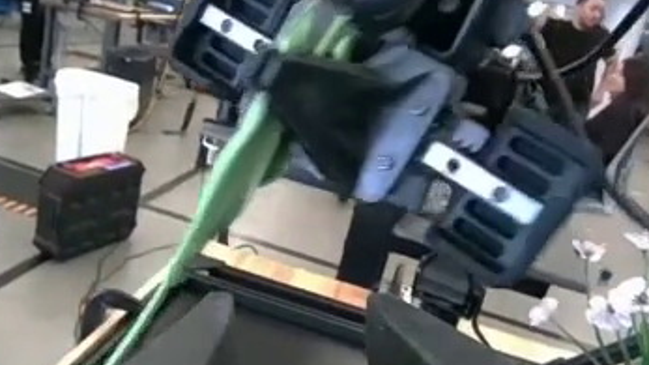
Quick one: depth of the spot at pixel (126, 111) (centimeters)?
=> 318.1 centimeters.
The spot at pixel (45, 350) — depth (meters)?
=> 1.900 meters.
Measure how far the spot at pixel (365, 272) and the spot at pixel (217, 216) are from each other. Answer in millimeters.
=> 1035 millimeters.
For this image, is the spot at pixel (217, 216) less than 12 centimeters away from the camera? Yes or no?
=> No.
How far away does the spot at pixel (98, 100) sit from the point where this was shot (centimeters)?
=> 315.5 centimeters.
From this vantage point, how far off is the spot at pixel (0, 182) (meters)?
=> 3.068 meters.
